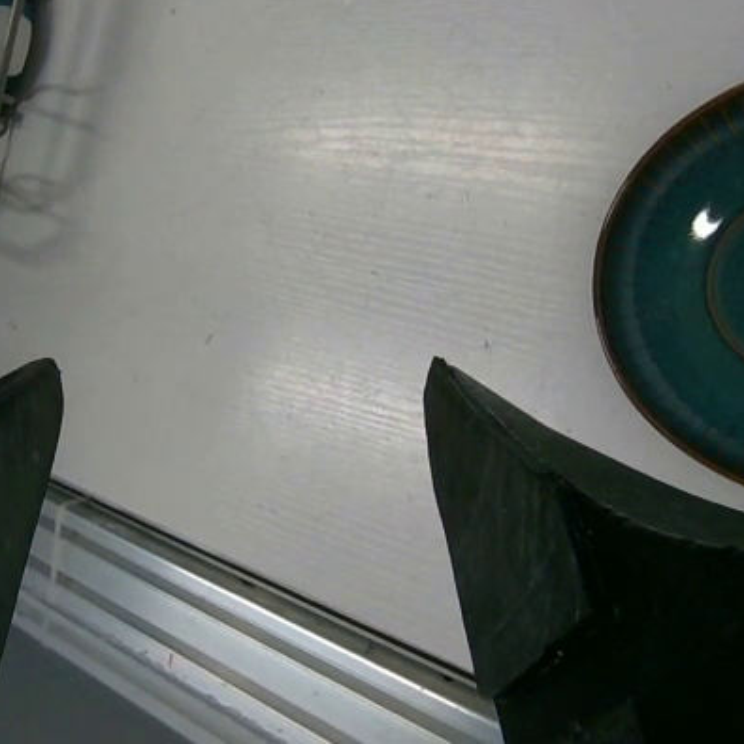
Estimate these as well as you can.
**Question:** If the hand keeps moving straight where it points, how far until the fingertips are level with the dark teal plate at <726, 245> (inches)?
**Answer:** About 3.7 in, forward only.

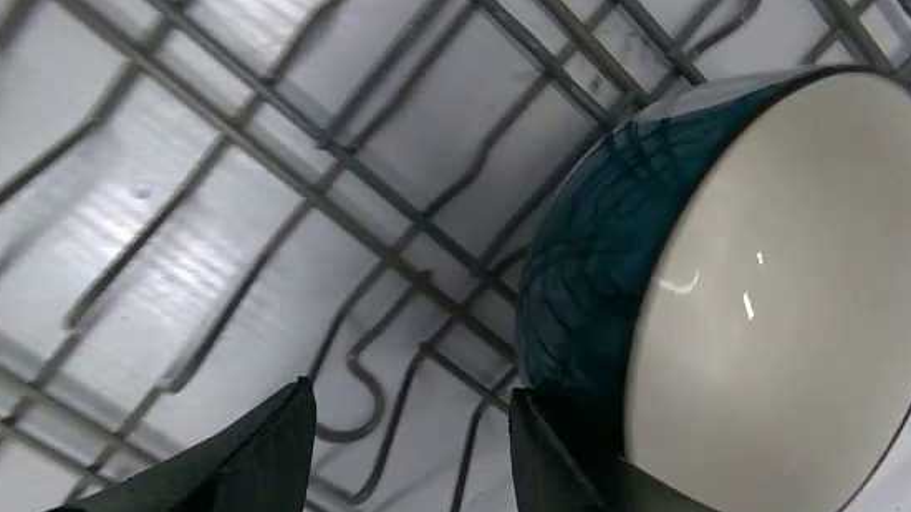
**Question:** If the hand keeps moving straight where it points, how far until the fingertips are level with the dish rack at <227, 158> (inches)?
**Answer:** About 2.8 in, forward only.

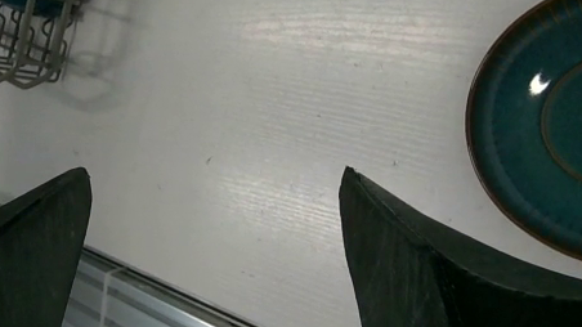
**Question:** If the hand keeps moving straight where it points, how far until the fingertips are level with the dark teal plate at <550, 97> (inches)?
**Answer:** About 3.9 in, forward only.

